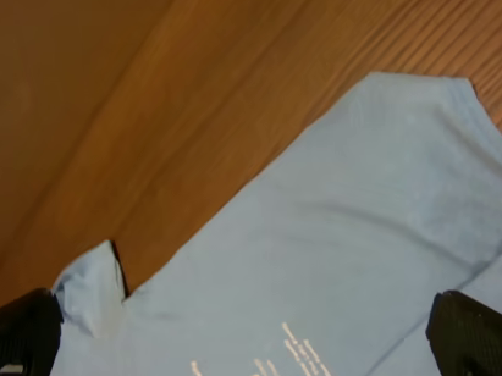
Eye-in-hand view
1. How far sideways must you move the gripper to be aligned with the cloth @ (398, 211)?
5.0 inches to the right
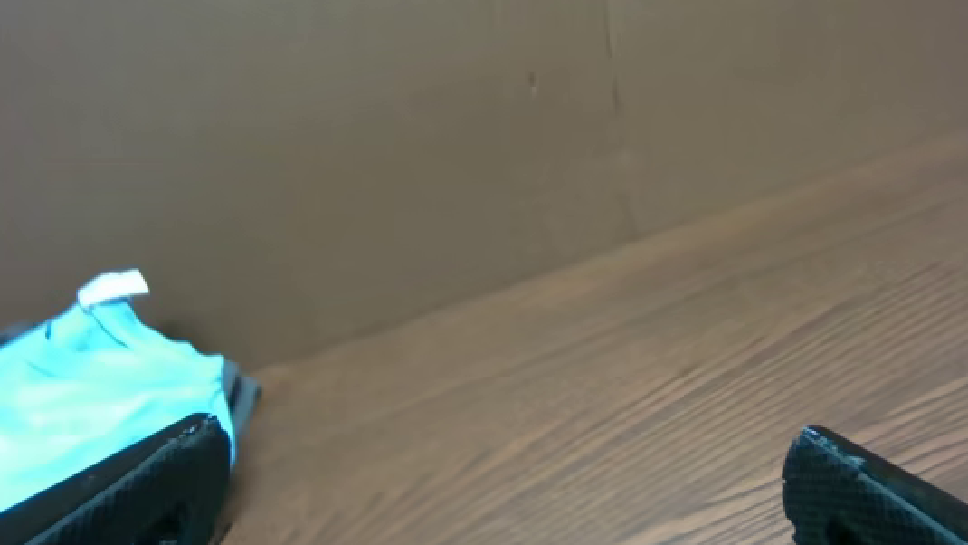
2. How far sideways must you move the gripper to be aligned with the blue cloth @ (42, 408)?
12.5 inches to the left
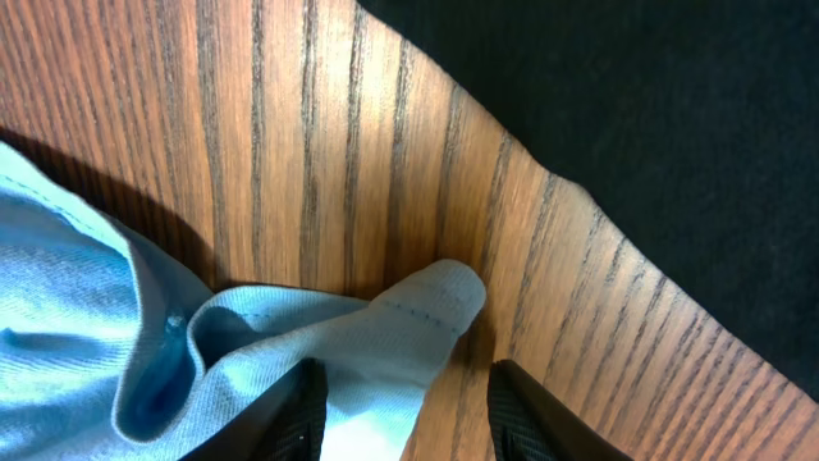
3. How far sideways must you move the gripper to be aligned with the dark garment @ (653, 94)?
1.7 inches to the right
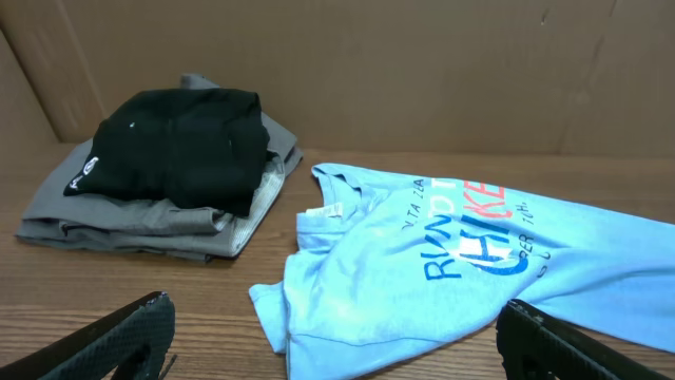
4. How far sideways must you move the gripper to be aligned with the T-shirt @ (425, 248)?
3.6 inches to the right
